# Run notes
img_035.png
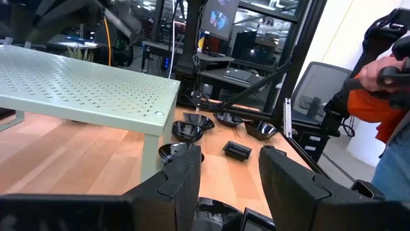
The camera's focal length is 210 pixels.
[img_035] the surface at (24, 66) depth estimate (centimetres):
28.9
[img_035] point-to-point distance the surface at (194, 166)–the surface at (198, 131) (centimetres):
43.1
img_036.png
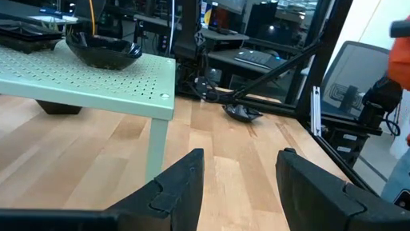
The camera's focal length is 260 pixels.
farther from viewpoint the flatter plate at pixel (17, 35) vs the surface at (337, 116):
surface at (337, 116)
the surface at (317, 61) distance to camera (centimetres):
74.7
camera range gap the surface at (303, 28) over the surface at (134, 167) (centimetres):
195.2
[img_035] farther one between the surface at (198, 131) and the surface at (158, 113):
surface at (198, 131)
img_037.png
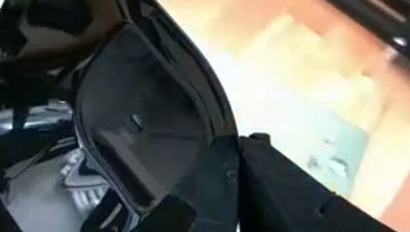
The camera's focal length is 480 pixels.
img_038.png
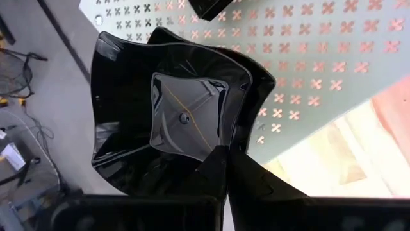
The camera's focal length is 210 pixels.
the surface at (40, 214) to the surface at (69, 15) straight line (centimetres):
200.7
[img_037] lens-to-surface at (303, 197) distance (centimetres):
7.7
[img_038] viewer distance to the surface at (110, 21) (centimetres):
20.2
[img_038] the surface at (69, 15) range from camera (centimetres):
163.7
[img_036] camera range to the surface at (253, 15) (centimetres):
226.1
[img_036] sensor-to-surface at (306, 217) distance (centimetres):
7.6
